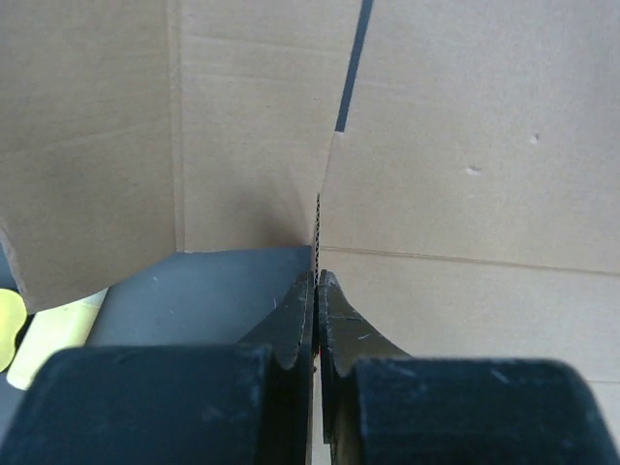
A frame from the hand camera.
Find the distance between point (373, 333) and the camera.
~0.087 meters.
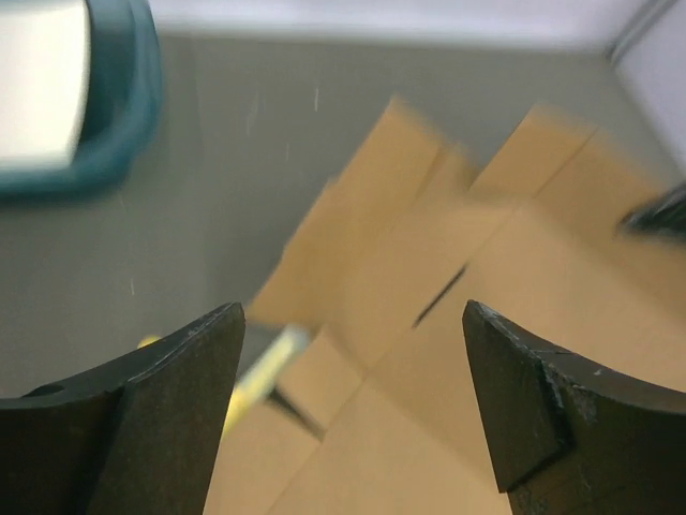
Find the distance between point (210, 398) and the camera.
~0.117 meters.
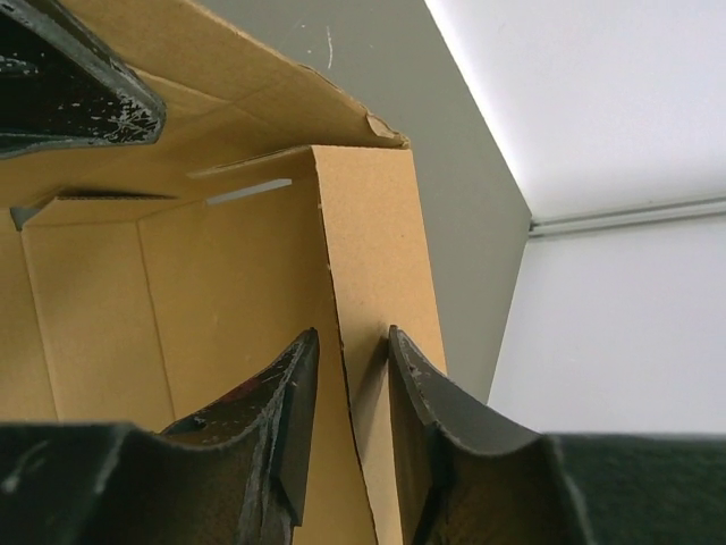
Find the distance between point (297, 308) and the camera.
~0.203 meters.
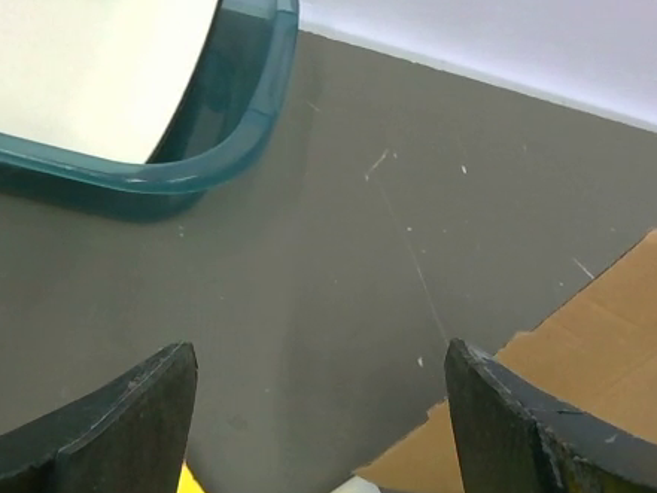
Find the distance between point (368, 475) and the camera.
~0.316 meters.
